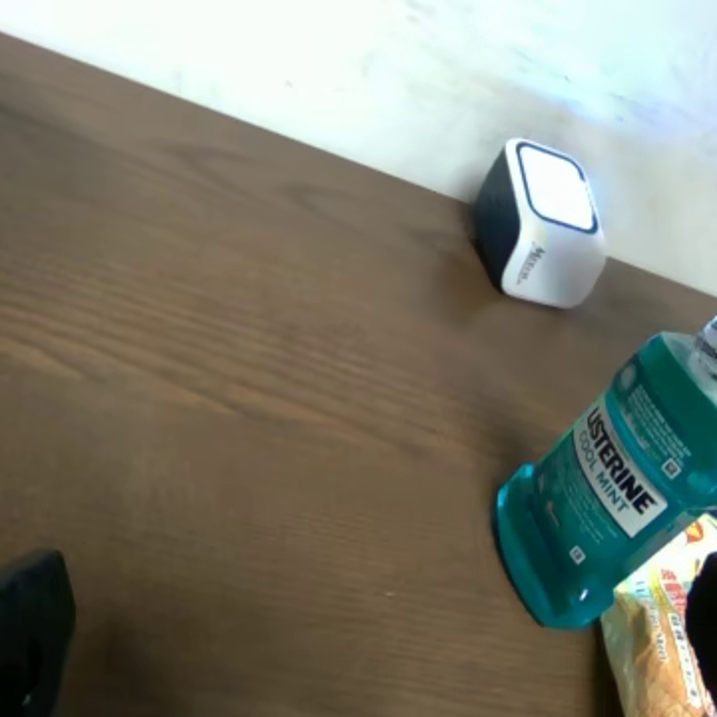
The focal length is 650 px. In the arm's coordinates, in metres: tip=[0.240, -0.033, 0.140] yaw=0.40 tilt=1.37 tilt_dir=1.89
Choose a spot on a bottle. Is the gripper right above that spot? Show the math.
Bottle: pixel (662, 449)
Spot straight below the gripper: below the image
Error right in the image ≈ 0.135 m
Error up in the image ≈ 0.118 m
Image right, in the arm's axes = (cos(yaw), sin(yaw)) = (cos(0.40), sin(0.40)) = (0.921, 0.389)
Image up, in the arm's axes = (-sin(yaw), cos(yaw)) = (-0.389, 0.921)
Move = error right × image right + error up × image up = 0.135 × (0.921, 0.389) + 0.118 × (-0.389, 0.921) = (0.078, 0.161) m
New position = tip + move = (0.240, -0.033) + (0.078, 0.161) = (0.318, 0.128) m
Distance to move = √(0.078² + 0.161²) = 0.179 m
Lined up (within 0.02 m)? 0.179 ≥ 0.02, so no
